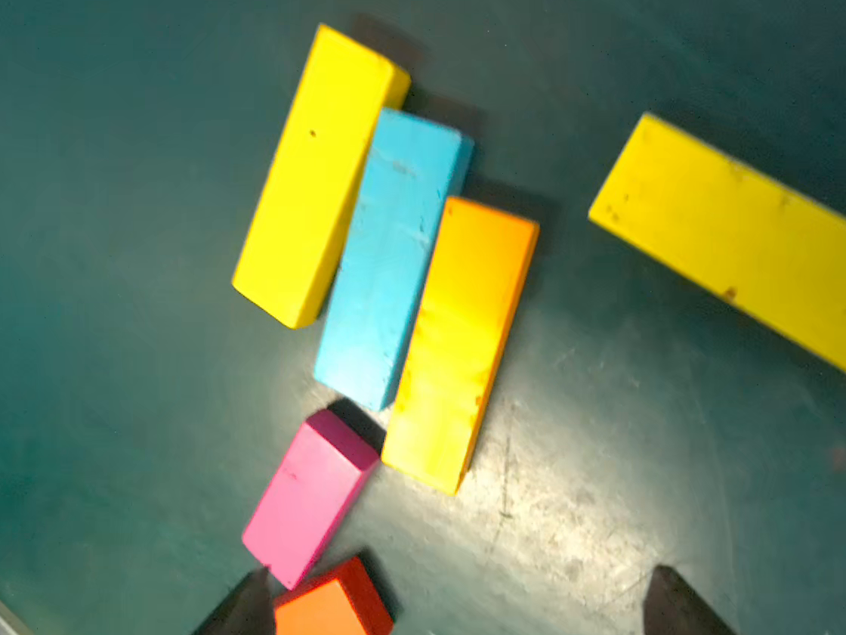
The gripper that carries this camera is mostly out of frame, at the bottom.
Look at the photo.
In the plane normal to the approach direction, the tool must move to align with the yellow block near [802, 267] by 3.5 in right and 1.7 in up.
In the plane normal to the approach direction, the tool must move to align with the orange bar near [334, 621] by 1.7 in left and 3.5 in down.
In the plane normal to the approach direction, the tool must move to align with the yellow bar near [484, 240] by 0.4 in right and 1.7 in up.
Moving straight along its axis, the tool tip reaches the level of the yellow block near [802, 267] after 2.4 in.
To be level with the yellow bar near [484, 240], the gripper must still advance 3.3 in.
